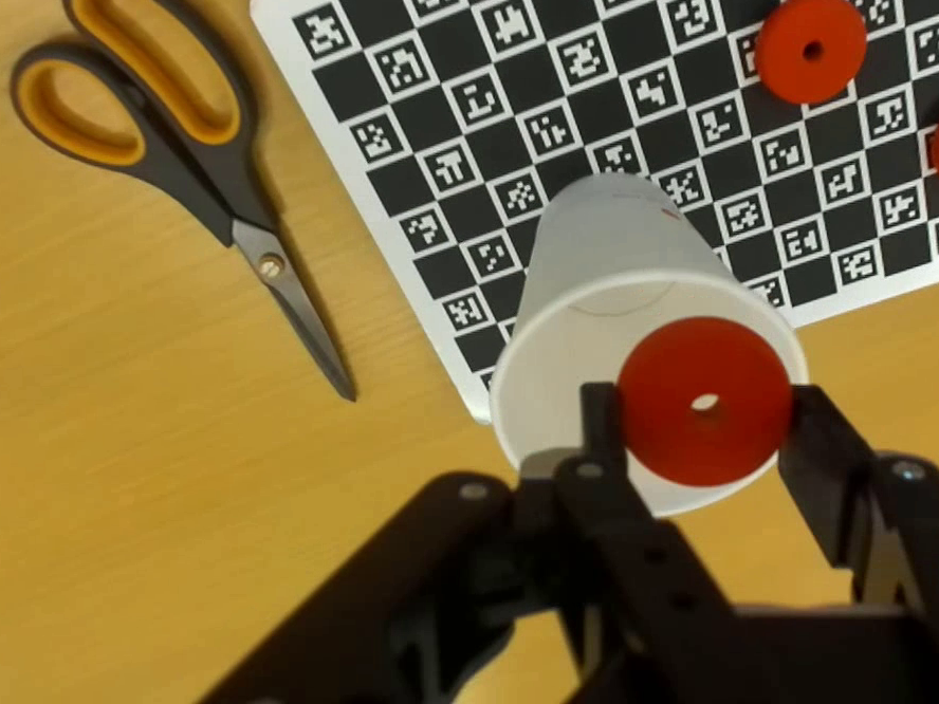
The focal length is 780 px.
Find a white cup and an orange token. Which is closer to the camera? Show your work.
White cup: pixel (627, 274), depth ≈ 16.8 cm
Orange token: pixel (810, 41), depth ≈ 26.3 cm
Comparison: 16.8 < 26.3
Closer: white cup
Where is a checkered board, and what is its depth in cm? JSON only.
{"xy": [504, 68], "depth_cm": 27.2}
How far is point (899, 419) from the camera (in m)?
0.408
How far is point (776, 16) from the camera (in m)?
0.261
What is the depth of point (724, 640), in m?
0.081
